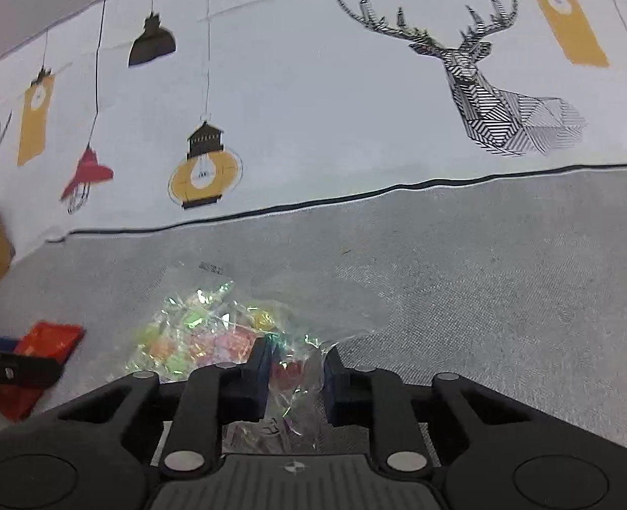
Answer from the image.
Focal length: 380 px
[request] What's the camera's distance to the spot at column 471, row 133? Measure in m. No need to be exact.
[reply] approx. 0.26 m
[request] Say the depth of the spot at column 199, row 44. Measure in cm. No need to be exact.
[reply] approx. 32 cm
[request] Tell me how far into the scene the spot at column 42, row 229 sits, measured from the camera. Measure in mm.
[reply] approx. 317 mm
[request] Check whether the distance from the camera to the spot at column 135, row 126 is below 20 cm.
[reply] nope
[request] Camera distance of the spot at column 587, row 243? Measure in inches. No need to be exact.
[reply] approx. 7 in
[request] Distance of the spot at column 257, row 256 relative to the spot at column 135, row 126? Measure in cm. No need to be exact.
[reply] approx. 21 cm
